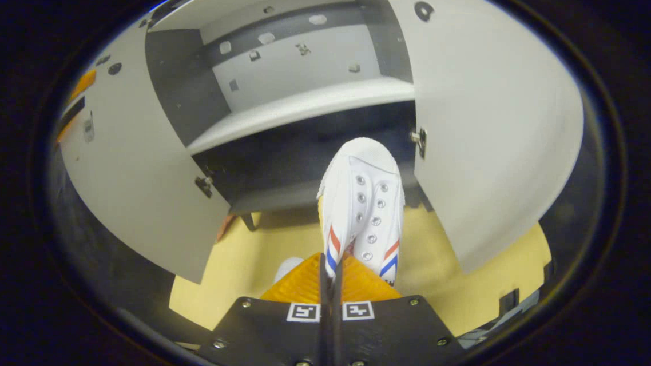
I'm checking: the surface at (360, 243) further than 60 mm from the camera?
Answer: yep
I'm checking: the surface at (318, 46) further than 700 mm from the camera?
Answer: nope
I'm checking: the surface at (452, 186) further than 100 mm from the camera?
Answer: yep
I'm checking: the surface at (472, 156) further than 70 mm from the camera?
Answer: yep
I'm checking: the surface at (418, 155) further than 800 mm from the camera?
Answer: nope
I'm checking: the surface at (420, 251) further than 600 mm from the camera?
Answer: nope
